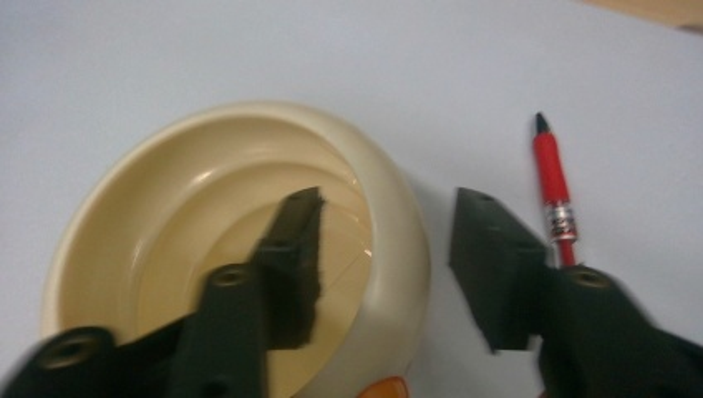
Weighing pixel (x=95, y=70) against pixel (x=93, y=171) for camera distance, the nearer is pixel (x=93, y=171).
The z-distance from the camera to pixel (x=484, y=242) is 8 cm.
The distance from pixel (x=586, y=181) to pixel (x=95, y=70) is 34 cm.
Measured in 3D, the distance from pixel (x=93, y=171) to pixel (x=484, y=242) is 25 cm.
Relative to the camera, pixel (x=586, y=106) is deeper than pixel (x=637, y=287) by 4 cm.
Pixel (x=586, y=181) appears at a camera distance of 18 cm.
